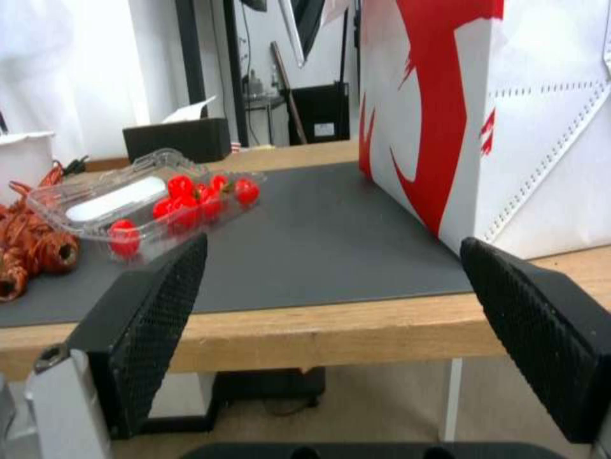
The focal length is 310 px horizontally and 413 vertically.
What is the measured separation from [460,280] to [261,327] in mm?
150

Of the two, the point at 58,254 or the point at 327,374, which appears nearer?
the point at 58,254

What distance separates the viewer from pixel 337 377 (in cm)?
122.6

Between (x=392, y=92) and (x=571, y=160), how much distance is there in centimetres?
15.7

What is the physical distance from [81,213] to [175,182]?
0.366 ft

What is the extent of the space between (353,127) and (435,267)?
2.654 metres

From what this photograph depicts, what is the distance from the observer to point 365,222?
341 millimetres

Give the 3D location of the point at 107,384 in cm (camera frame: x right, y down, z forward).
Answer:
(-4.4, 2.5, 6.7)

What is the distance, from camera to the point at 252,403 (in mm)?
1149

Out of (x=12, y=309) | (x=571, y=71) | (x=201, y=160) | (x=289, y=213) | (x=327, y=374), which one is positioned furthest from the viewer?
(x=327, y=374)

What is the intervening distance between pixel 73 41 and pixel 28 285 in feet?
2.316

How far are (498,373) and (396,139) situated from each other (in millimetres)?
1146

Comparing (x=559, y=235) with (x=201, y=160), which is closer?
(x=559, y=235)

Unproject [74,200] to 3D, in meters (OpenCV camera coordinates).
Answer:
(-0.303, -0.030, 0.395)

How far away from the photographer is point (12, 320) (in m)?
0.255

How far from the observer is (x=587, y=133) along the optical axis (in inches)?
8.76

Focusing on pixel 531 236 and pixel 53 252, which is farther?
pixel 53 252

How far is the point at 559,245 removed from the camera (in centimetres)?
24.4

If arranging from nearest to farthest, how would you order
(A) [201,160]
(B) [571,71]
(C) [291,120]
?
(B) [571,71]
(A) [201,160]
(C) [291,120]

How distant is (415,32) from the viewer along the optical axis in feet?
0.866

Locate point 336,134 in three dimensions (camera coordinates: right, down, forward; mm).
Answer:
(250, -644, 2761)

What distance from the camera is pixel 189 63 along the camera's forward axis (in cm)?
91.4

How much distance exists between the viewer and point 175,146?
29.12 inches
